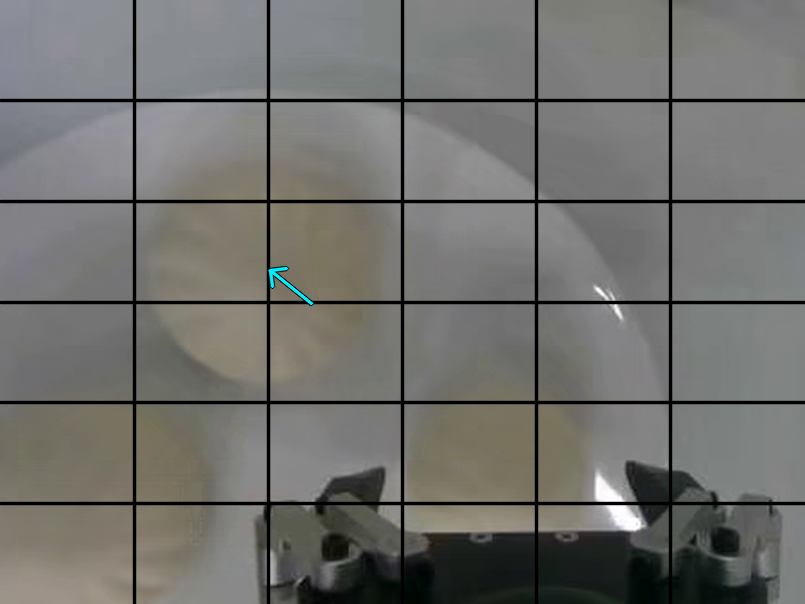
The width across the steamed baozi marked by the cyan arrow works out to 8.4 centimeters.
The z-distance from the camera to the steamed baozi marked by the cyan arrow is 22.9 centimeters.
